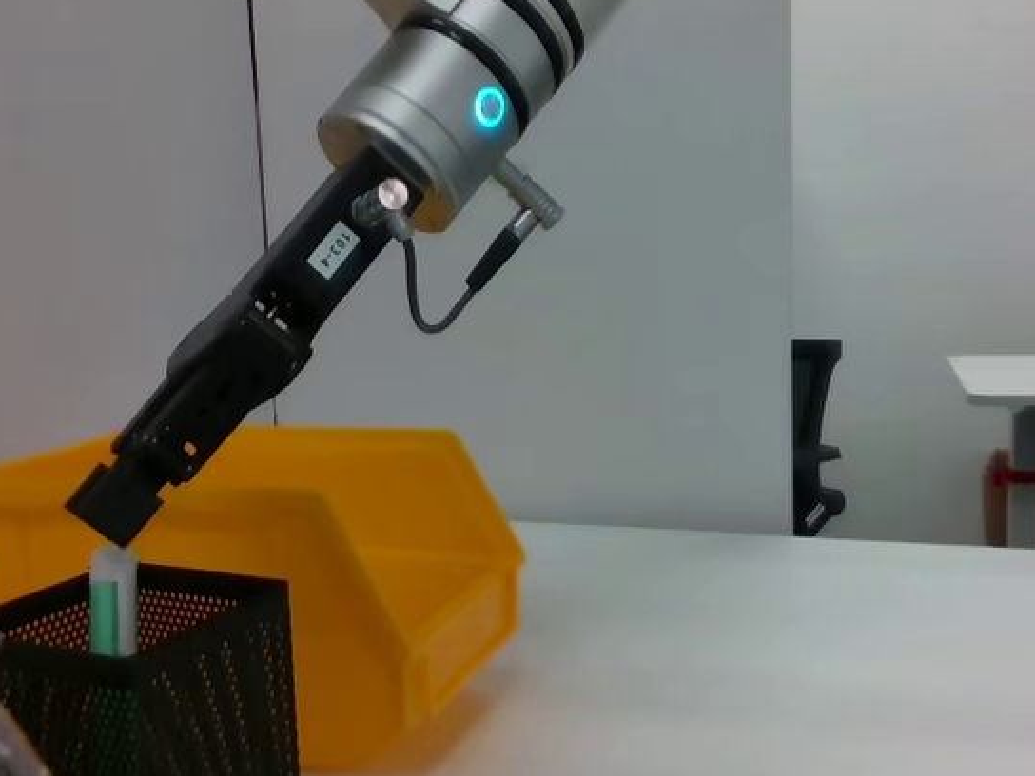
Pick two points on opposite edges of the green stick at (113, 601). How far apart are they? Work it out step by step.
Actual span ≈ 1.4 cm
Endpoints: (90, 601), (137, 601)
Apparent span = 137 - 90 = 47 px
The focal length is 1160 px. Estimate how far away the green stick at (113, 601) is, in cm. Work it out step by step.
Depth = focal length * actual span / apparent span = 1160 * 1.4 / 47 = 34.6 cm
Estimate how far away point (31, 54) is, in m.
0.669
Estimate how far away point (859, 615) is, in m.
0.630
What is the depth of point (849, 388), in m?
2.533
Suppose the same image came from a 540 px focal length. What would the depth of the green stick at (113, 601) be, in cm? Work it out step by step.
Depth = focal length * actual span / apparent span = 540 * 1.4 / 47 = 16.1 cm
